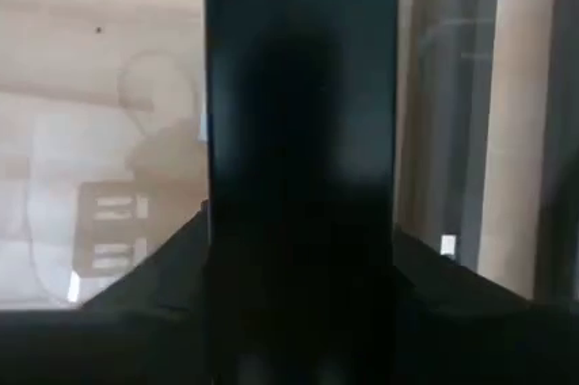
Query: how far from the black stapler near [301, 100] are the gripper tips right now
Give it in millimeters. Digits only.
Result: 47
